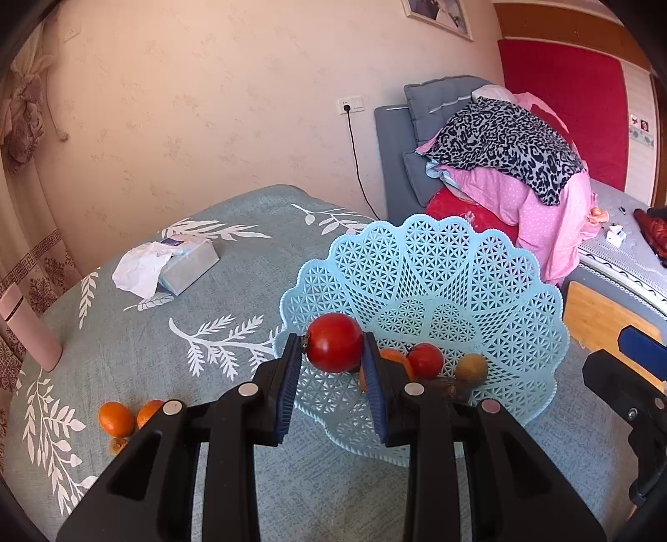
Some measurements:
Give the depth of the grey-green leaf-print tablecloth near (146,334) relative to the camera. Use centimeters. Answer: 26.1 cm
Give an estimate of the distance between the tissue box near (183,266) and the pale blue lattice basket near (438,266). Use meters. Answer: 0.320 m
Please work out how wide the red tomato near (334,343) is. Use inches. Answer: 1.0 in
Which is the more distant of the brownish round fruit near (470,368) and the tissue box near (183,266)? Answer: the tissue box
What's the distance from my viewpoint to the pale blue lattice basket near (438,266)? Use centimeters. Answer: 23.7 cm
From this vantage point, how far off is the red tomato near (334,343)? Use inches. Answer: 4.3 in
